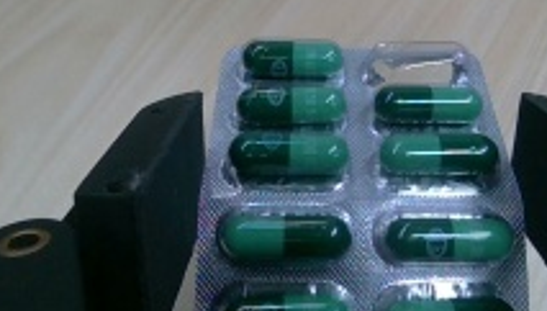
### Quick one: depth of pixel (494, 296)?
84 millimetres

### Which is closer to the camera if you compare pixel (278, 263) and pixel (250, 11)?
pixel (278, 263)

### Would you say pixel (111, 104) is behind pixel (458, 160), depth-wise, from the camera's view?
yep

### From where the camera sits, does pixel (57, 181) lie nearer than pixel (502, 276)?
nope

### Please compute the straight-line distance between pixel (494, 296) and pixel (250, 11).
170 millimetres

